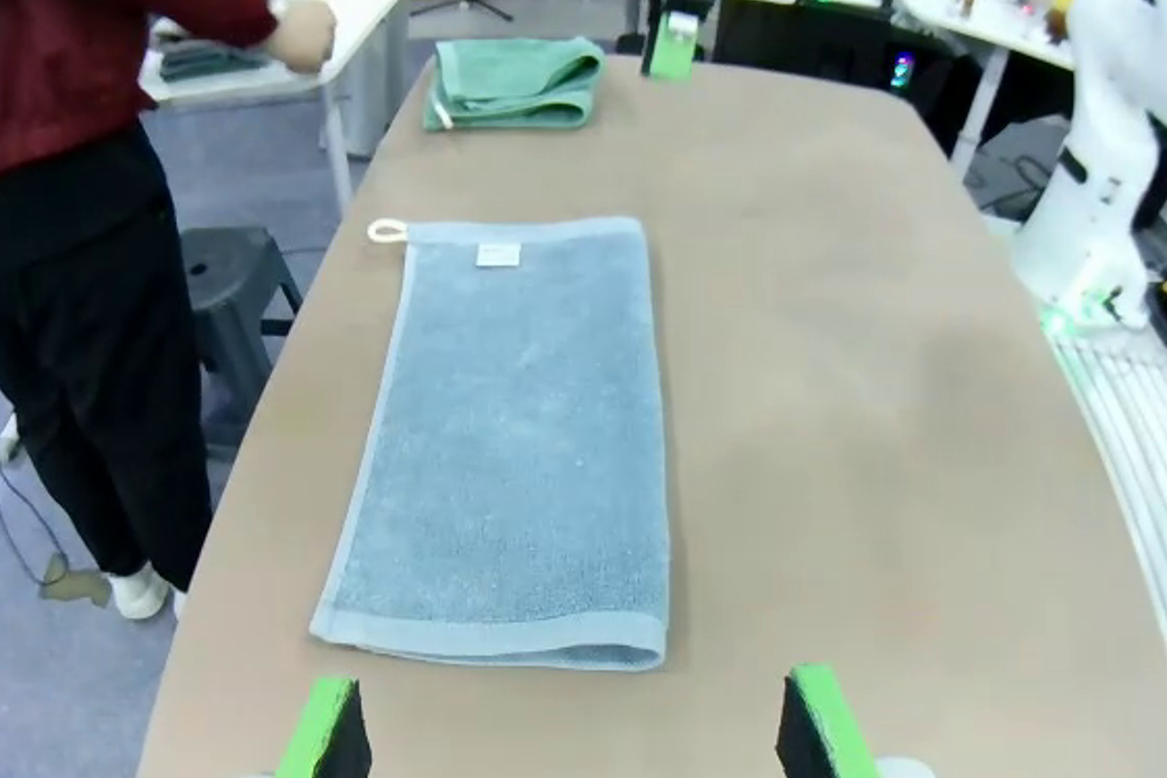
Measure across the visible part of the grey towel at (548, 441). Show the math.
True span ≈ 18.1 cm
Edge pixels: (367, 434), (666, 446)
Span in the image = √((666 − 367)² + (446 − 434)²) = 299 px
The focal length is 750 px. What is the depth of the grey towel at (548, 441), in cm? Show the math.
Depth = focal length × true span ÷ span in the image = 750 × 18.1 ÷ 299 = 45.4 cm
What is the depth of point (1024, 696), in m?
0.358
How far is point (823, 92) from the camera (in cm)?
79.3
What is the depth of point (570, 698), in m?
0.356
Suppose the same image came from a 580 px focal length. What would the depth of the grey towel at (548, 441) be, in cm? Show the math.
Depth = focal length × true span ÷ span in the image = 580 × 18.1 ÷ 299 = 35.1 cm
